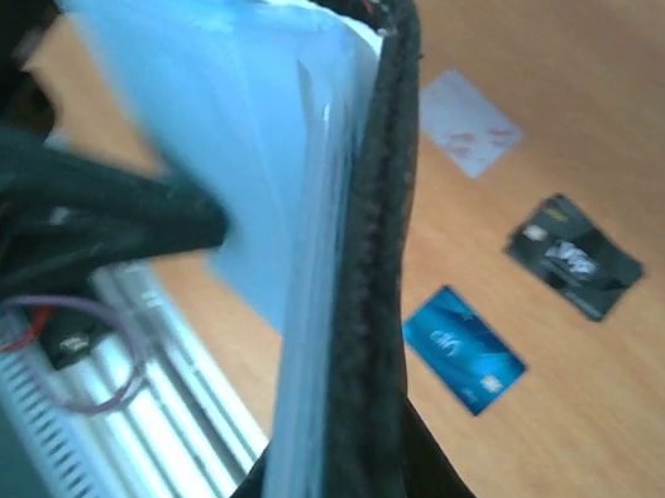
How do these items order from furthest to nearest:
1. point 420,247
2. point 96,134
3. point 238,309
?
1. point 96,134
2. point 238,309
3. point 420,247

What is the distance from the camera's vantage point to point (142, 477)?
0.406 m

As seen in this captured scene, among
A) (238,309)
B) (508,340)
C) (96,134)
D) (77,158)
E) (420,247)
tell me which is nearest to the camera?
(77,158)

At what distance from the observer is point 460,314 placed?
1.219 ft

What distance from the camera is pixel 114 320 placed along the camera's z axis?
434mm

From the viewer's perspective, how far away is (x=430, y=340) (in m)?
0.373

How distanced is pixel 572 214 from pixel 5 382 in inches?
19.67

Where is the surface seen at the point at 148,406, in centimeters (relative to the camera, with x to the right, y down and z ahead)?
(-15.2, 13.0, 41.8)

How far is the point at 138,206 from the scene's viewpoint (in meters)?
0.098

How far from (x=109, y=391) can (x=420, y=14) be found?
419 millimetres

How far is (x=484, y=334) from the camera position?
14.36 inches

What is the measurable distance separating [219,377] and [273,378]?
0.047 meters

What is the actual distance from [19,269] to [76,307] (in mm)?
353

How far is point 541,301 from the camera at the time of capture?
14.14 inches

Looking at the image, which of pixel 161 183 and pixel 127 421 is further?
pixel 127 421

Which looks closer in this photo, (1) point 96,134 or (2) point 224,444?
(2) point 224,444

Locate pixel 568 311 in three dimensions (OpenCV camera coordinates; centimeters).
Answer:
(17.1, 4.5, 35.4)

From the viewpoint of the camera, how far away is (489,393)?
357 mm

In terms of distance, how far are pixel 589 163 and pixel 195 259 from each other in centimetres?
32.9

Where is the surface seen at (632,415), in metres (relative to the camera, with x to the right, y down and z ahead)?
(0.205, 0.114, 0.332)

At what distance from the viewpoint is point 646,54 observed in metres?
0.372

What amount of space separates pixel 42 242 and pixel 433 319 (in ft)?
0.976
